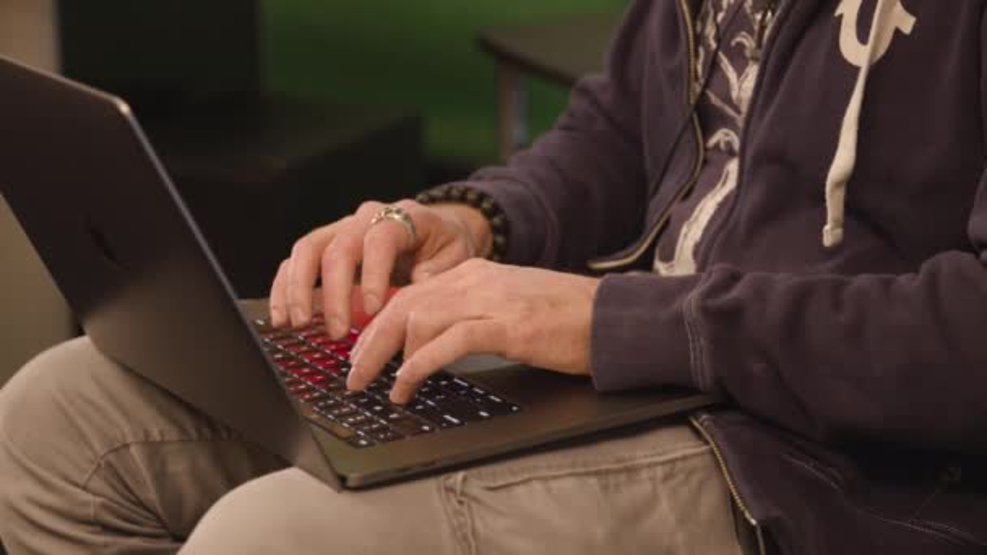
Give the depth of the laptop keyboard @ [370, 406] relative to the camera. Use a full sentence. The z-distance from the camera to the laptop keyboard @ [370, 406] is 1.59m.
